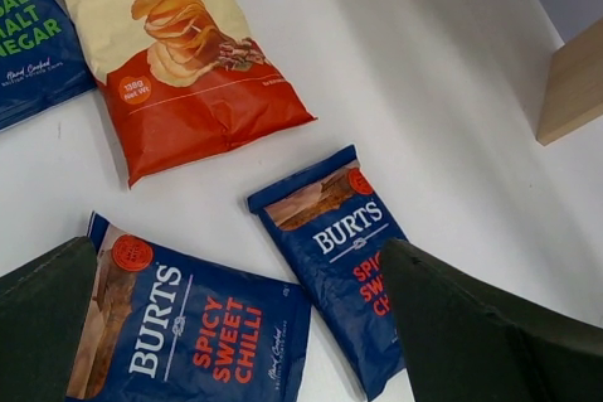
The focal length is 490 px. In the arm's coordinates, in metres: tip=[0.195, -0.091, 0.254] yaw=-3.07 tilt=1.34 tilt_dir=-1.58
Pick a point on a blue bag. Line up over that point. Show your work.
Blue bag: pixel (193, 344)
Spot straight below the gripper: (131, 348)
Gap right in the picture ≈ 0.044 m
Gap up in the picture ≈ 0.006 m
Picture right, in the arm's axes = (cos(yaw), sin(yaw)) = (cos(-3.07), sin(-3.07)) = (-0.997, -0.072)
Picture up, in the arm's axes = (-sin(yaw), cos(yaw)) = (0.072, -0.997)
Move = gap right × picture right + gap up × picture up = 0.044 × (-0.997, -0.072) + 0.006 × (0.072, -0.997) = (-0.043, -0.009) m
Target = tip + move = (0.195, -0.091) + (-0.043, -0.009) = (0.152, -0.100) m
Distance to move = √((-0.043)² + (-0.009)²) = 0.044 m
Lined up before moving (within 0.02 m)? 0.044 ≥ 0.02, so no
